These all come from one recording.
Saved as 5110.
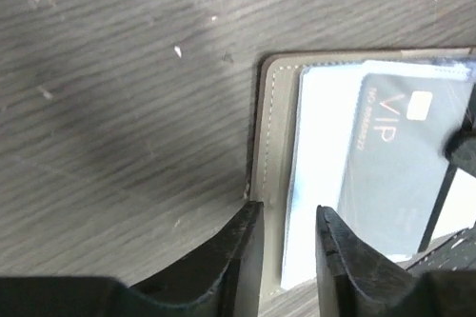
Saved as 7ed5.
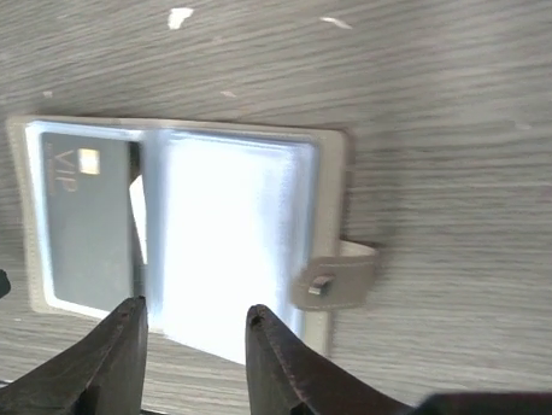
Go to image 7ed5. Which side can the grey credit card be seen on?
left

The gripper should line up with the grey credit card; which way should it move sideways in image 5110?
right

